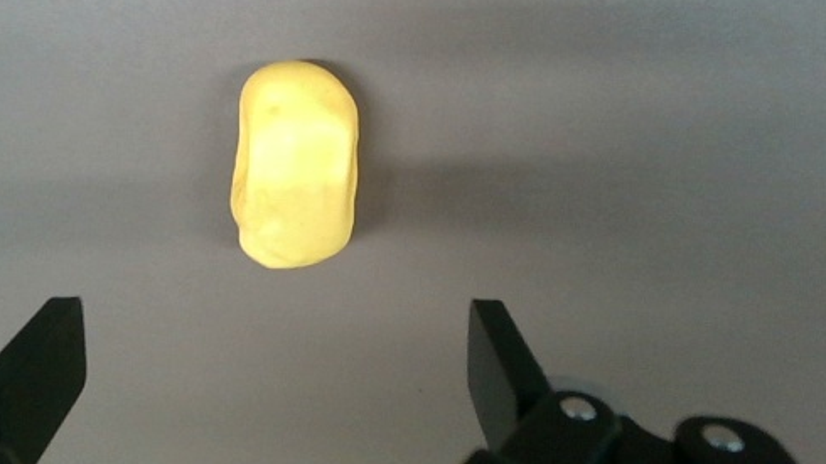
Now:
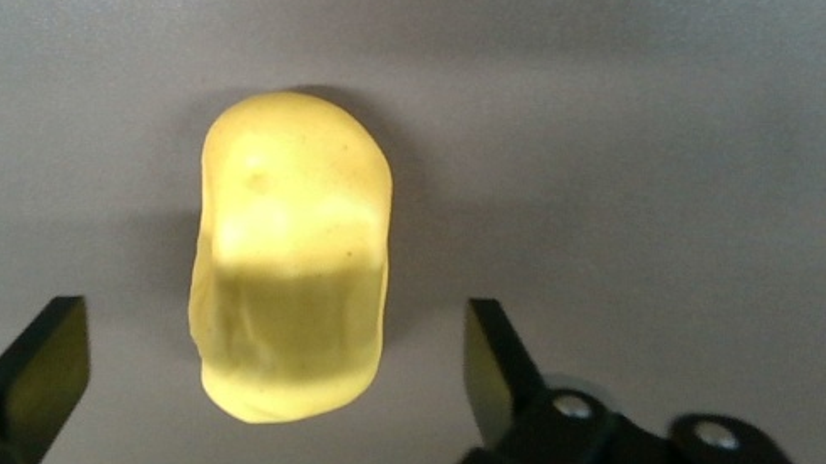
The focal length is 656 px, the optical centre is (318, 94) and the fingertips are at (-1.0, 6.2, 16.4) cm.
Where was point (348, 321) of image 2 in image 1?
[330, 201]
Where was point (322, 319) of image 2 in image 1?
[315, 200]
